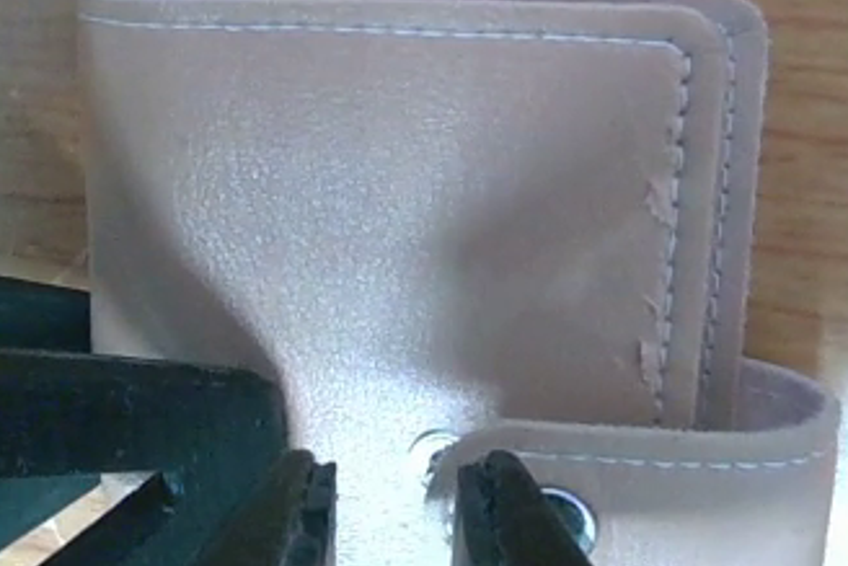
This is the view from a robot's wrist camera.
Estimate the straight-line distance from the gripper tips to the card holder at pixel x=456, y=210. Answer in cm.
Answer: 2.8 cm
